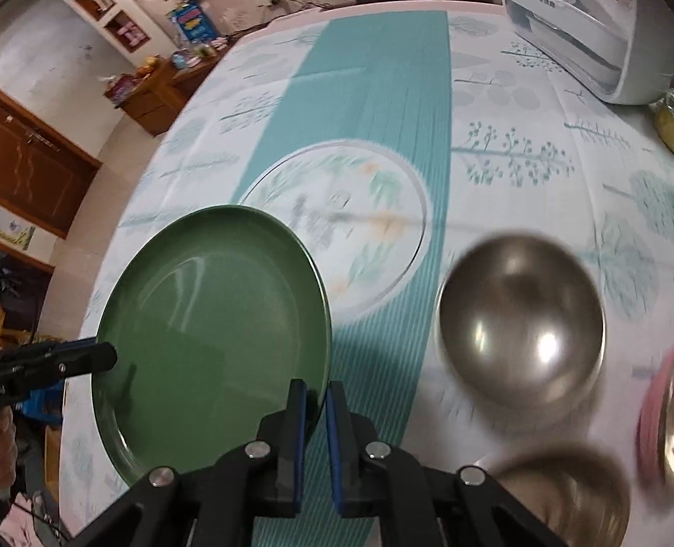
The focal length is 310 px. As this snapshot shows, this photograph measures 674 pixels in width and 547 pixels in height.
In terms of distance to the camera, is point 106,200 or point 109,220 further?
point 106,200

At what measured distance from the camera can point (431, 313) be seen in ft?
0.72

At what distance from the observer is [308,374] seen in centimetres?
12.5

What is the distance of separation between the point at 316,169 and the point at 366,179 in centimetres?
5.7

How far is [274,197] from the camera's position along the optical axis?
31.1 cm

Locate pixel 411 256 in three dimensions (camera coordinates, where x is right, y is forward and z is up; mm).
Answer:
(59, 242, 14)

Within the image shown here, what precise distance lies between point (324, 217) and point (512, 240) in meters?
0.17

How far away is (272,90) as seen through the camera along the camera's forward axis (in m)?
0.40

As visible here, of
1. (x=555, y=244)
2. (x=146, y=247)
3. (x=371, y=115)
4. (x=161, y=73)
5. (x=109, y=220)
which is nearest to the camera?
(x=555, y=244)

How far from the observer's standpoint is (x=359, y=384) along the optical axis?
0.712 ft

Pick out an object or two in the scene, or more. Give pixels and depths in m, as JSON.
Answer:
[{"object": "round leaf motif", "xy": [339, 213], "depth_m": 0.279}, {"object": "dark green plate", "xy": [212, 324], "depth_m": 0.157}]

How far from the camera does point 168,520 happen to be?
4.5 centimetres

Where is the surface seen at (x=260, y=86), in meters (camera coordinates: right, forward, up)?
(-0.114, 0.422, 0.303)

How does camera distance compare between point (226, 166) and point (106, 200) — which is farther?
point (106, 200)

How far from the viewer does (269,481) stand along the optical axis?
0.209ft

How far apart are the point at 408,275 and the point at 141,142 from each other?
2890 mm

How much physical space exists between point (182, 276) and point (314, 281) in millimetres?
97

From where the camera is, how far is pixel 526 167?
0.785ft
